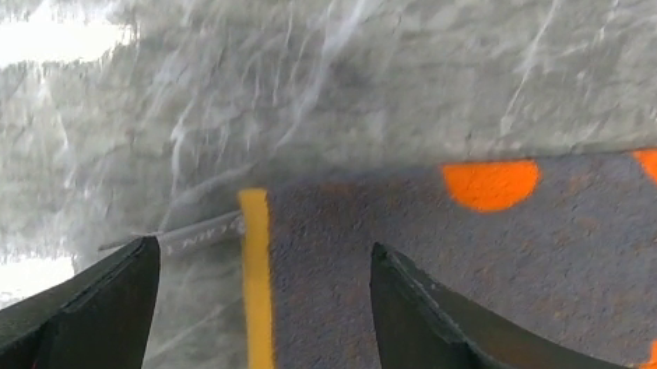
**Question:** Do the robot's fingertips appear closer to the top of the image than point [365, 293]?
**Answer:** Yes.

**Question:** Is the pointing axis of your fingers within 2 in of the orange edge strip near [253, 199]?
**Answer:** yes

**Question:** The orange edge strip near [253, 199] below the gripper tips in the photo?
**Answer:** No.

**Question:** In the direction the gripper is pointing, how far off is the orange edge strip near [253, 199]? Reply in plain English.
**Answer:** Only counting the approach direction, the orange edge strip near [253, 199] is forward of the fingertip plane by 0.039 m.

